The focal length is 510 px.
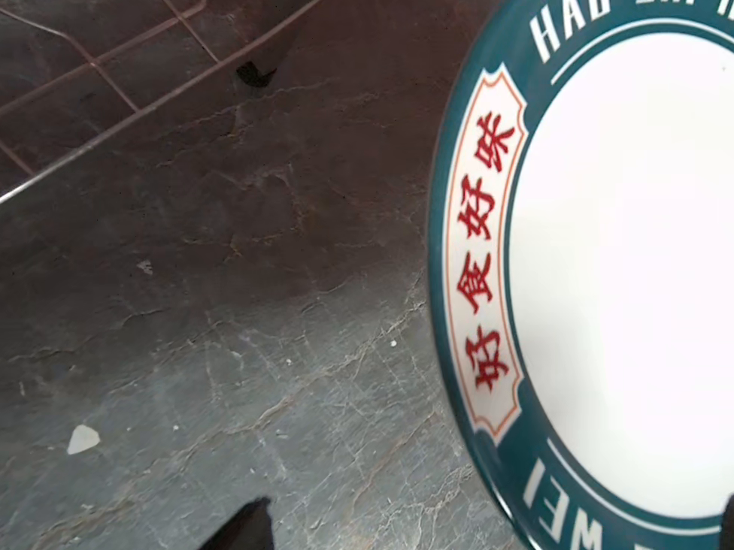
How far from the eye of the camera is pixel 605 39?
0.122m

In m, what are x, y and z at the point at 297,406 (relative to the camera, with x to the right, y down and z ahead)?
(-0.027, 0.054, 0.243)

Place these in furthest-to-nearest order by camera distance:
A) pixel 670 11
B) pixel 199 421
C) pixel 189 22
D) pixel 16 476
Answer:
pixel 189 22 → pixel 199 421 → pixel 16 476 → pixel 670 11

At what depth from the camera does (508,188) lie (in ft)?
0.378

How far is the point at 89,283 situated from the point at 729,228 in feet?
0.736

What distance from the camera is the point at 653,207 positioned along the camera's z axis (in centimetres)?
13.0

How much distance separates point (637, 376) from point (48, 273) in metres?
0.202

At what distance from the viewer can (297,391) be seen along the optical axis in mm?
245

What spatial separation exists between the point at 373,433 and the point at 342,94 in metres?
0.165

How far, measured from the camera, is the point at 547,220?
0.121 metres

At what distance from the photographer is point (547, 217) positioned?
12.1 centimetres

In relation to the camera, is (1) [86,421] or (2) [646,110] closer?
(2) [646,110]

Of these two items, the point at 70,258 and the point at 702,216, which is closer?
the point at 702,216

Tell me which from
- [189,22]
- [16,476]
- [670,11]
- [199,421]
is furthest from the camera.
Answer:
[189,22]

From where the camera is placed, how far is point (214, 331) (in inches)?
9.21

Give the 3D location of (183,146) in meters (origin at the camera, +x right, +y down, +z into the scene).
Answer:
(-0.074, -0.052, 0.240)

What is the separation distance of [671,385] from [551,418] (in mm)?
42

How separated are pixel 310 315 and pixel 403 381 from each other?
5.7 cm

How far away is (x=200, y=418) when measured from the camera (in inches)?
8.91

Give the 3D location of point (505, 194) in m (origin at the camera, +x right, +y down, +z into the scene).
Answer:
(0.033, -0.018, 0.115)

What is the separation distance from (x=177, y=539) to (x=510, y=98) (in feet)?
0.632

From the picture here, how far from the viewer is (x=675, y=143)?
0.432 ft

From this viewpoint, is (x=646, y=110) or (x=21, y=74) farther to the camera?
(x=21, y=74)
